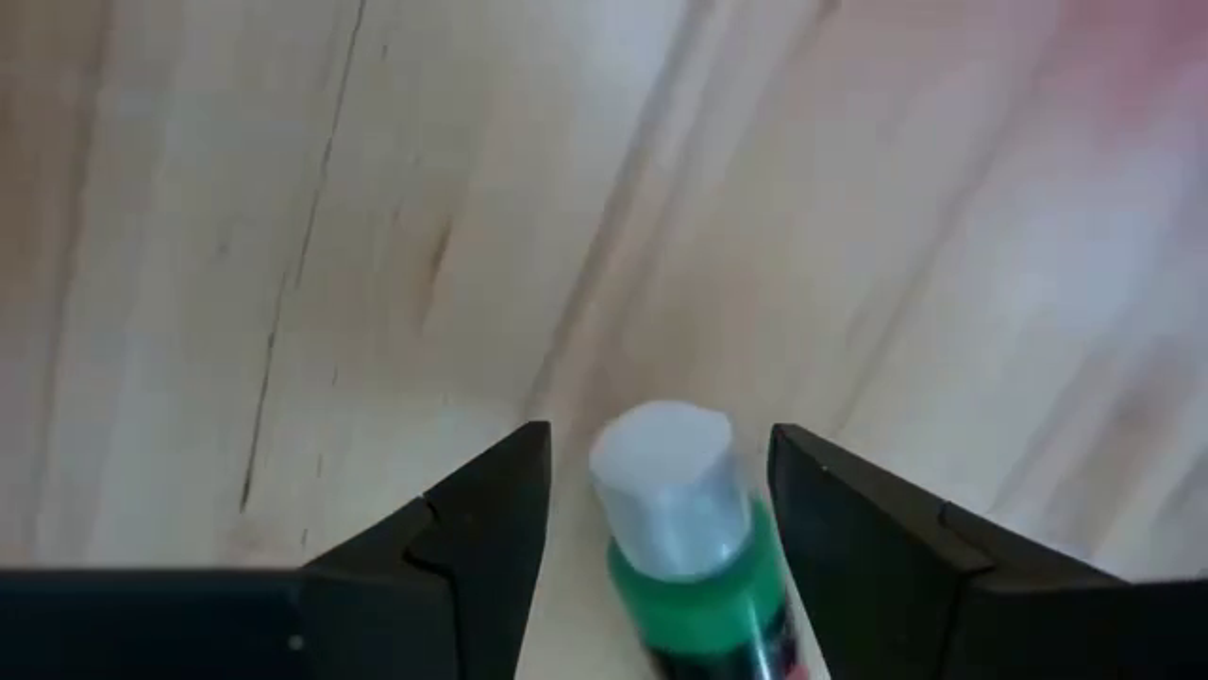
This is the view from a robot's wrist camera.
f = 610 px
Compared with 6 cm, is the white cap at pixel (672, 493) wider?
Nope
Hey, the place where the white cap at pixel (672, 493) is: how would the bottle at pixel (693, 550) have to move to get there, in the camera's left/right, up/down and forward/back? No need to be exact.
Left 0 cm / up 1 cm / back 0 cm
